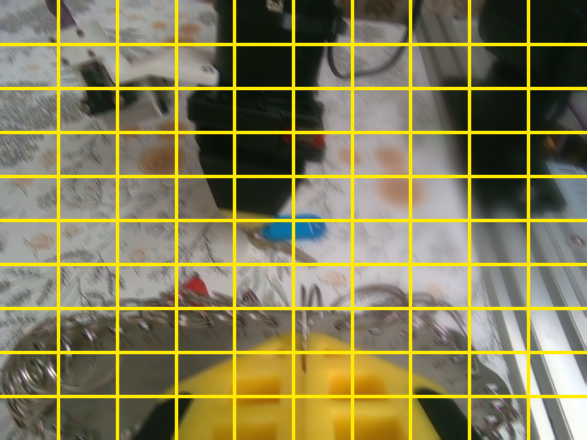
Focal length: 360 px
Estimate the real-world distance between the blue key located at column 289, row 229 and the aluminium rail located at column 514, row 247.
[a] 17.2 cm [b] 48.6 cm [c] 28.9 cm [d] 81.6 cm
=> a
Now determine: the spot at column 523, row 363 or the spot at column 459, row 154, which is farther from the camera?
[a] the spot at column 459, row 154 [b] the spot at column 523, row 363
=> a
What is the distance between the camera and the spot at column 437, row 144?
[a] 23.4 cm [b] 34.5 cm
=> b
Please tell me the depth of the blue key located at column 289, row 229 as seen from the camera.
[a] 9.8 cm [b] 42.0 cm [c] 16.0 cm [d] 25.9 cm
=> d
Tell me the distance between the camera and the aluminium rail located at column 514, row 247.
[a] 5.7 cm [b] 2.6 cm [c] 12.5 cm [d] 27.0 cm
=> d
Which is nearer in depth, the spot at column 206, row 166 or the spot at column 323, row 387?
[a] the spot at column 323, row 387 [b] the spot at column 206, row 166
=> a
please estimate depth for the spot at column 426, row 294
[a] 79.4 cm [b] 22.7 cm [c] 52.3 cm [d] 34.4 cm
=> b
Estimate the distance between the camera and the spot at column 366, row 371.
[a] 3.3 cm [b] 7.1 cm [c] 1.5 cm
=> b
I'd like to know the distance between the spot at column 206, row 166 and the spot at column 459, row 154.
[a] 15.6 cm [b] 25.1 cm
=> b
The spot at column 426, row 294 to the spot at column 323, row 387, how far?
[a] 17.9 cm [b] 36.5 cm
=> a
